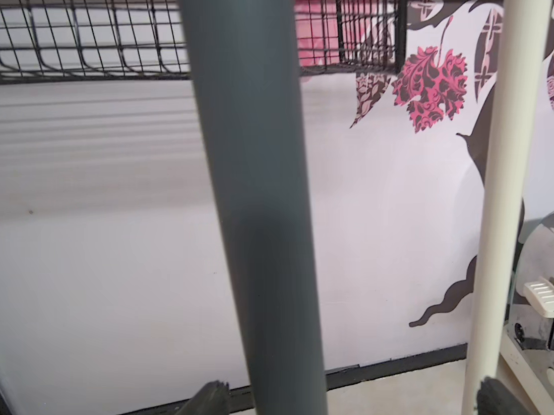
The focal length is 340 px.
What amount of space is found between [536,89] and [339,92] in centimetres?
20.2

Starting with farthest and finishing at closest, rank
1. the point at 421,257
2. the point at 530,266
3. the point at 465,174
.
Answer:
the point at 421,257, the point at 465,174, the point at 530,266

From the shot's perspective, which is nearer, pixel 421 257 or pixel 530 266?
pixel 530 266

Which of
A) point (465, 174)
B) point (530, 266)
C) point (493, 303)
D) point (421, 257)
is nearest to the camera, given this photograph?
point (493, 303)

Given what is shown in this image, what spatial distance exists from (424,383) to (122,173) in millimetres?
373

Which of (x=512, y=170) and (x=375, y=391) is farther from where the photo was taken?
(x=375, y=391)

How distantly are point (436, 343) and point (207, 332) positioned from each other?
11.34 inches

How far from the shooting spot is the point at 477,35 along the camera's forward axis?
1.013 feet

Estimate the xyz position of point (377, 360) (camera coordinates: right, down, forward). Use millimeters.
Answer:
(132, 188, 421)

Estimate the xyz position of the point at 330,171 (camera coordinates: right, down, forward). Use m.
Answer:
(0.058, -0.035, 0.348)

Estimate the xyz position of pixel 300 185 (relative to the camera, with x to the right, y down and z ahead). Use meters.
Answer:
(0.005, -0.004, 0.068)

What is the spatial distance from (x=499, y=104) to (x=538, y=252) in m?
0.230

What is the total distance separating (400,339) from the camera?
415 mm

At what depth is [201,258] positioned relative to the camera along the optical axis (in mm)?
369

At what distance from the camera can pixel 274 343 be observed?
76 millimetres

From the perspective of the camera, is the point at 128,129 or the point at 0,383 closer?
the point at 128,129

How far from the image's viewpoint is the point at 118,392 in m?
0.413

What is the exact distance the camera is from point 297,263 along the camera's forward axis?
72mm

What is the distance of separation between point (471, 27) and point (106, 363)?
50.0 cm

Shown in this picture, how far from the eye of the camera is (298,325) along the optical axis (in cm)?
7.6

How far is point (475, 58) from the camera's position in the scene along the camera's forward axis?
1.037ft

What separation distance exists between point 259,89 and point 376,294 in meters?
0.382

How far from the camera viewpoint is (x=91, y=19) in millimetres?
273
